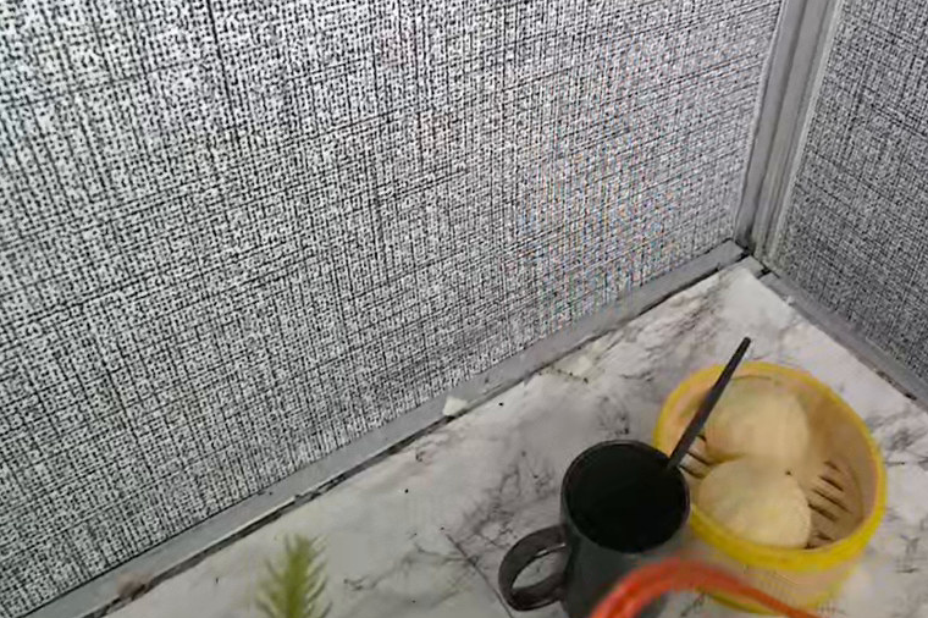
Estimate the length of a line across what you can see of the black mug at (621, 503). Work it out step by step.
True span ~ 11.5 cm
Edge pixels: (551, 601), (659, 451)
Span in pixels = sqrt((659 - 551)**2 + (601 - 451)**2) = 185 px
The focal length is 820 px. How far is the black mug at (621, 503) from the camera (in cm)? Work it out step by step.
Depth = focal length * true span / span in pixels = 820 * 11.5 / 185 = 51.0 cm
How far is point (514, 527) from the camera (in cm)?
58.7
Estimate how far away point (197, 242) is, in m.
0.503
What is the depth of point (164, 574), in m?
0.549
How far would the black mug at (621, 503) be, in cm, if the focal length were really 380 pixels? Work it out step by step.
Depth = focal length * true span / span in pixels = 380 * 11.5 / 185 = 23.6 cm
